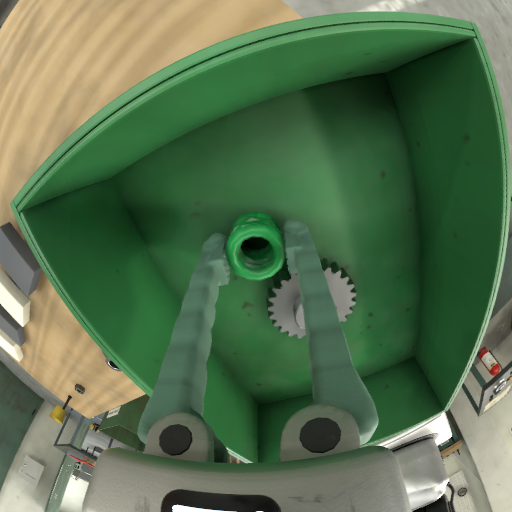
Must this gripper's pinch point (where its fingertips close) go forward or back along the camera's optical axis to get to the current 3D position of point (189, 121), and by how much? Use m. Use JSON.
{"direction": "back", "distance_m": 0.054}

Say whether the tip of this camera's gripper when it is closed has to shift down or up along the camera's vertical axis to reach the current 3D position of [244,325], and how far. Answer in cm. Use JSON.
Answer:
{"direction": "down", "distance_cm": 7.7}

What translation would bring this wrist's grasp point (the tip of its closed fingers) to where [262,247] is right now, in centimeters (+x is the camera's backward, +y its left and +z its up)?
(-1.7, -0.5, -0.2)

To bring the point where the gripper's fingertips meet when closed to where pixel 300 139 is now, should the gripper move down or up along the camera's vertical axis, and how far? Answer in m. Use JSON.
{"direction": "up", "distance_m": 0.074}

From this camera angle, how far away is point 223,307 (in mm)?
217

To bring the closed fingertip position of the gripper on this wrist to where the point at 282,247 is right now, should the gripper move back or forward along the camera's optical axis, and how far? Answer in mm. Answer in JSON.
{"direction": "back", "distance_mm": 24}

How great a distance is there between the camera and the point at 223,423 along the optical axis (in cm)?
19.3

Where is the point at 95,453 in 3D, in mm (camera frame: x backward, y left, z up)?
(-4036, 4657, -5731)

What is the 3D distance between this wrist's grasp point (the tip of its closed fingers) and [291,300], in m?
0.058

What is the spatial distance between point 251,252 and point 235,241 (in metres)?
0.040

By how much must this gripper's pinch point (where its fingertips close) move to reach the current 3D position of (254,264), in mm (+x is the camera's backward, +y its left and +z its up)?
(8, 2, -15)

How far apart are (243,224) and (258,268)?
0.104 ft

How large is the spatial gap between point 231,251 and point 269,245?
4.2cm

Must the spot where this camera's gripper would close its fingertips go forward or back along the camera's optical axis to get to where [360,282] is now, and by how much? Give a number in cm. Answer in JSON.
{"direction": "forward", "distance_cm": 3.1}

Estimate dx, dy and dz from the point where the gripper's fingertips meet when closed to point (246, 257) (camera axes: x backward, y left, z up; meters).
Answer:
(0.002, 0.007, -0.010)

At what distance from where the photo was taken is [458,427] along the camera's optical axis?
1.470 meters

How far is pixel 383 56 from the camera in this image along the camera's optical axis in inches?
3.22

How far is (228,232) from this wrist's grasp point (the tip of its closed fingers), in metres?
0.026

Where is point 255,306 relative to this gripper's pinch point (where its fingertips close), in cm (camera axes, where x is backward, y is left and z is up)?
(-4.3, 0.1, -5.6)

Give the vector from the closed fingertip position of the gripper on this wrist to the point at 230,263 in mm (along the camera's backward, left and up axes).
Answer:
(19, 17, -14)
